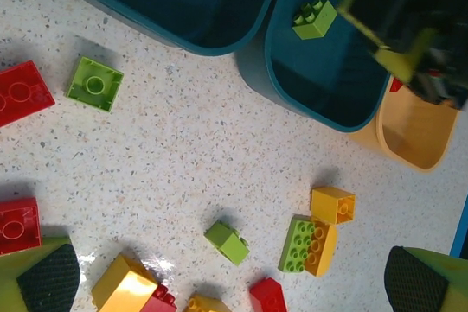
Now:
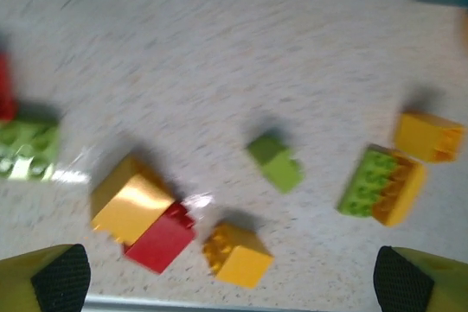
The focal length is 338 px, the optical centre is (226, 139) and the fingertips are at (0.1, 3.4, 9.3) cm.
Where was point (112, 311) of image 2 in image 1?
out of view
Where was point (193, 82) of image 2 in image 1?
[163, 194]
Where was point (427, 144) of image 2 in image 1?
[333, 210]
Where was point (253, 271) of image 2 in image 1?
out of view
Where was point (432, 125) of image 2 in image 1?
[333, 197]
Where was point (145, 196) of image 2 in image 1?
[137, 285]
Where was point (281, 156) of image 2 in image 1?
[233, 236]
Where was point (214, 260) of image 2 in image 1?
out of view
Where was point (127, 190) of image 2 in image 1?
[124, 283]
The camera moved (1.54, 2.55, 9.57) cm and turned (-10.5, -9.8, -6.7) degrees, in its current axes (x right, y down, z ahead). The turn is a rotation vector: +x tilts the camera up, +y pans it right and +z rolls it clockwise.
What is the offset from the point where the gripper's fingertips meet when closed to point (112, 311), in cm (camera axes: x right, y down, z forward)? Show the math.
Same point in image 1: out of view, so can't triangulate
Depth by eye ≈ 26.6 cm
Right of the camera ≈ -9.1 cm
Down from the camera ≈ 13.7 cm
Offset = (right, down, depth) - fingertips = (-9.1, 13.7, 26.6) - (0.1, 3.4, 9.3) = (-9.2, 10.3, 17.3) cm
Between the fingers? no
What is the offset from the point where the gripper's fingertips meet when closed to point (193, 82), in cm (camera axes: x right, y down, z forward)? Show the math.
Same point in image 1: (163, 194)
Lens distortion: small
Without the rotation = (163, 194) rotated by (10.5, 9.8, 6.7) degrees = (220, 127)
Disparity in y = 127 - 82 = 45 px
Pixels from centre = 127 - 139 = -12 px
Depth = (focal length · move down - pixels from centre · move ahead) / disparity = (338 · 2.55 - (-12) · 9.57) / 45 = (861.9 - (-114.84)) / 45 = 976.74 / 45 = 21.7 cm
Right of the camera = (x - centre x) · depth / focal length = (193 - 226) · 21.7 / 338 = -2.1 cm
Down from the camera = (y - centre y) · depth / focal length = (82 - 139) · 21.7 / 338 = -3.7 cm
Offset = (right, down, depth) - fingertips = (-2.1, -3.7, 21.7) - (0.1, 3.4, 9.3) = (-2.2, -7.1, 12.4) cm
Between the fingers? no
